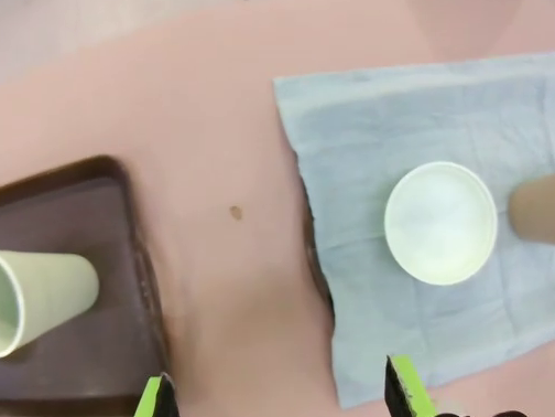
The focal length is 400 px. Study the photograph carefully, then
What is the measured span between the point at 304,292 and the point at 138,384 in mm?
211

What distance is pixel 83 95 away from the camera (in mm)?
403

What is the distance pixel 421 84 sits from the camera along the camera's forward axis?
433 mm

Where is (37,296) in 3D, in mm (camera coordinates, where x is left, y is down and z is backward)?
(182, 65, -261)

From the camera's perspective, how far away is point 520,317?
413mm

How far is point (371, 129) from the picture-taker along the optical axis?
0.425 meters

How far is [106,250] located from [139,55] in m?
0.221

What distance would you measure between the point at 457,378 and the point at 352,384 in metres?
0.139

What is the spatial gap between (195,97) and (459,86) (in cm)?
30.9

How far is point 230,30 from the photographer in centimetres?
42.5

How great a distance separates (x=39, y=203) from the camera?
38.9 centimetres

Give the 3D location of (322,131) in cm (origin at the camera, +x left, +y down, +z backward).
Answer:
(-4.8, -8.1, -41.7)

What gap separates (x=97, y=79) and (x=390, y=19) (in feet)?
1.167

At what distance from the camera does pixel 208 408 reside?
0.402m

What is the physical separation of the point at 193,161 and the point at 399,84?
248 mm

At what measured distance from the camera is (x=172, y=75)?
1.362ft

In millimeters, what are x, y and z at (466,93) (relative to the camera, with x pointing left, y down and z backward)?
(-229, -140, -435)

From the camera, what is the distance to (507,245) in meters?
0.410
